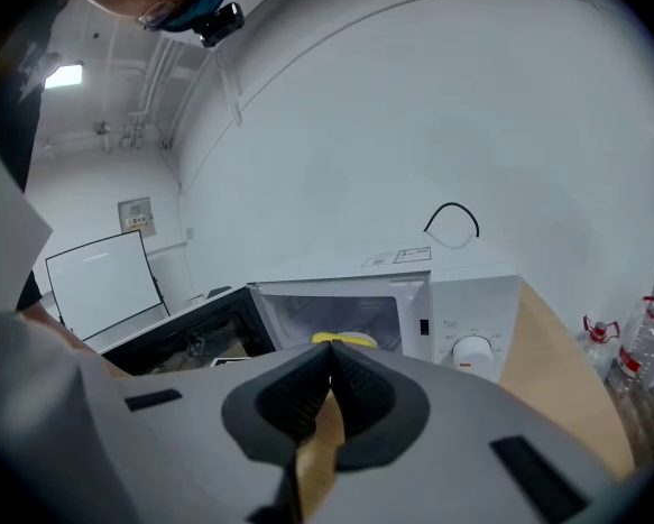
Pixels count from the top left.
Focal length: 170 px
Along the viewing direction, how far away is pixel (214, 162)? About 1.183 meters.
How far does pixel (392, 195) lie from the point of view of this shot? About 0.612 meters.
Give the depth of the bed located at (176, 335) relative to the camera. Not in frame.
